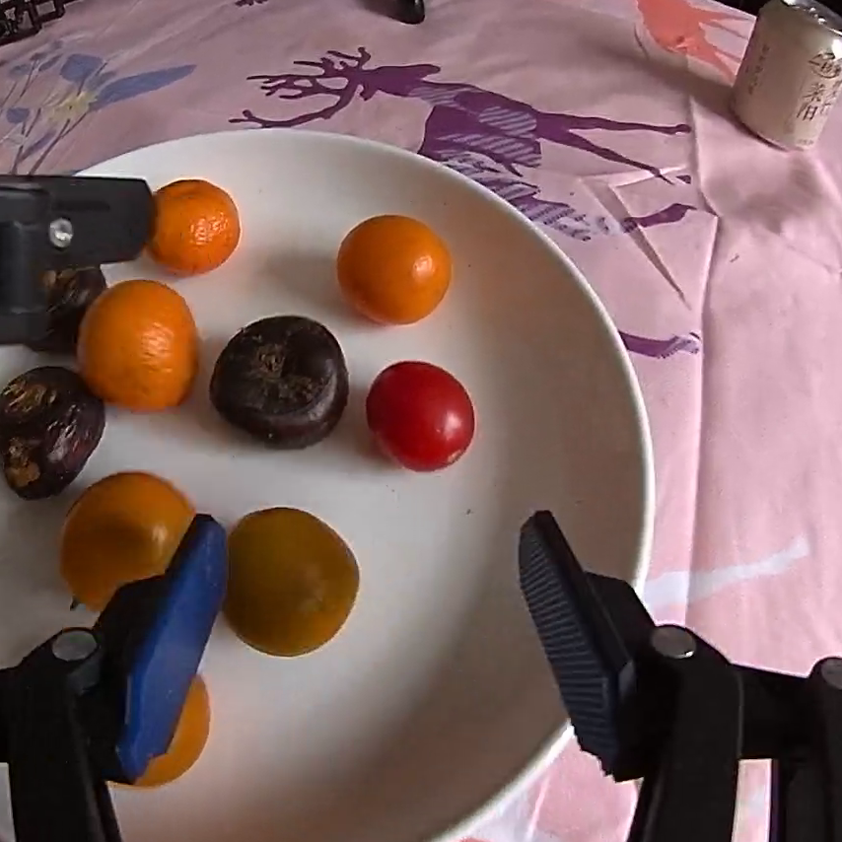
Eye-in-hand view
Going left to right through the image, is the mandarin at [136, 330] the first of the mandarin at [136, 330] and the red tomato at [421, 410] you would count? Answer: yes
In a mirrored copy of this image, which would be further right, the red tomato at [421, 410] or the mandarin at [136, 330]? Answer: the mandarin
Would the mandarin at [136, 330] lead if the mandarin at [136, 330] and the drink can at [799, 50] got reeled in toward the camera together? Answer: yes
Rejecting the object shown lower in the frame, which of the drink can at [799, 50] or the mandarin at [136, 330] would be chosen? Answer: the drink can
